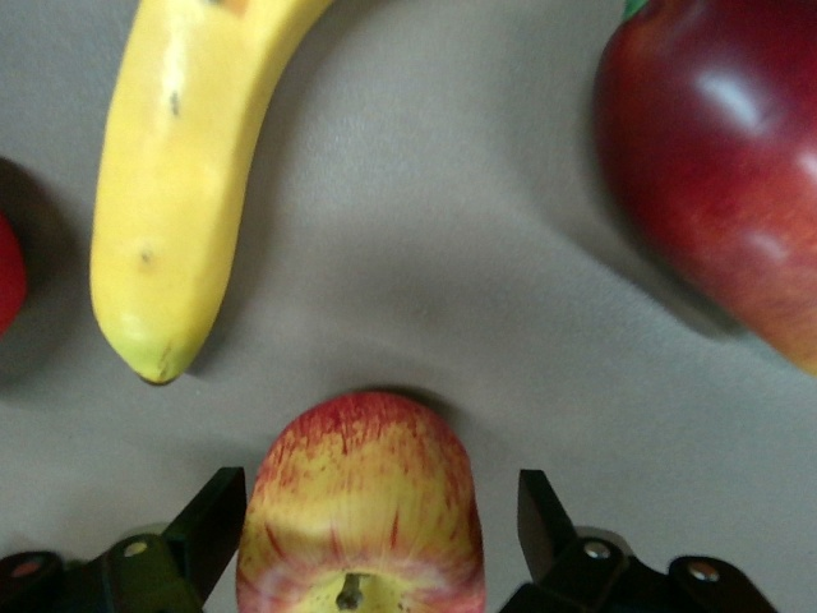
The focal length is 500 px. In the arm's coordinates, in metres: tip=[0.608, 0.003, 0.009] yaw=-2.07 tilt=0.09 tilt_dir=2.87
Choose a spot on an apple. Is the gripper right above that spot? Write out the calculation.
Apple: pixel (364, 512)
Where the gripper would land: (381, 499)
Offset right in the picture ≈ -0.001 m
Offset up in the picture ≈ 0.027 m (measured in the arm's xy plane; from this camera angle, the point appears below the landing spot)
Picture right, in the arm's axes = (cos(yaw), sin(yaw)) = (cos(-2.07), sin(-2.07)) = (-0.479, -0.878)
Picture up, in the arm's axes = (-sin(yaw), cos(yaw)) = (0.878, -0.479)
Move = offset right * picture right + offset up * picture up = -0.001 * (-0.479, -0.878) + 0.027 * (0.878, -0.479) = (0.024, -0.012) m
New position = tip + move = (0.608, 0.003) + (0.024, -0.012) = (0.632, -0.009) m
Length of the move = sqrt(0.024^2 + (-0.012)^2) = 0.027 m
Lined up (within 0.02 m)? 0.027 >= 0.02, so no
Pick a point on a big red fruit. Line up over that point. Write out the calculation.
Big red fruit: pixel (714, 167)
Where the gripper would land: (381, 499)
Offset right in the picture ≈ 0.078 m
Offset up in the picture ≈ 0.102 m
Picture right, in the arm's axes = (cos(yaw), sin(yaw)) = (cos(-2.07), sin(-2.07)) = (-0.479, -0.878)
Picture up, in the arm's axes = (-sin(yaw), cos(yaw)) = (0.878, -0.479)
Move = offset right * picture right + offset up * picture up = 0.078 * (-0.479, -0.878) + 0.102 * (0.878, -0.479) = (0.052, -0.117) m
New position = tip + move = (0.608, 0.003) + (0.052, -0.117) = (0.660, -0.114) m
Length of the move = sqrt(0.052^2 + (-0.117)^2) = 0.128 m
Lined up before the move (within 0.02 m)? 0.128 >= 0.02, so no
